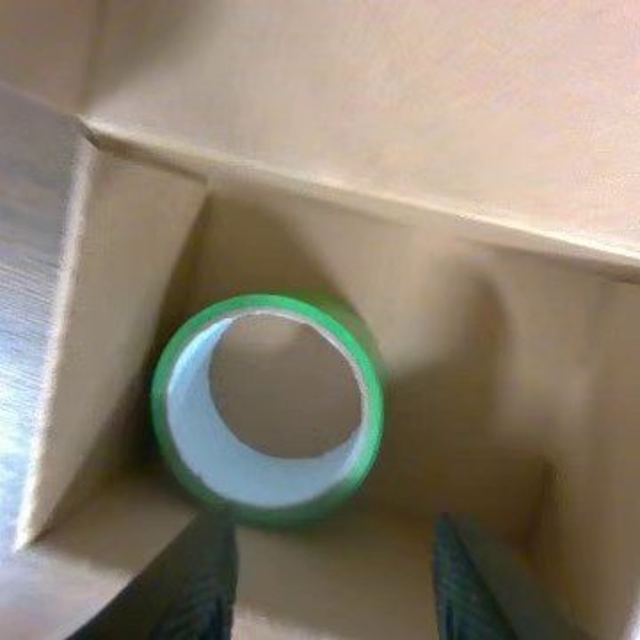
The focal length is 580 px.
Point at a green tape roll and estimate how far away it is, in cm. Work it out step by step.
Position in the image: (280, 489)
Edges: (152, 408), (383, 408)
Apparent span = 383 − 152 = 231 px
Actual span ≈ 9.1 cm
Depth = focal length × actual span / apparent span = 580 × 9.1 / 231 = 22.8 cm
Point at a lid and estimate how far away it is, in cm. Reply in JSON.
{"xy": [600, 125], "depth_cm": 15.0}
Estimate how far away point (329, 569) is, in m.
0.209
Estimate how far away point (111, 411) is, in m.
0.220
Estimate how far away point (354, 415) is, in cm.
27.1
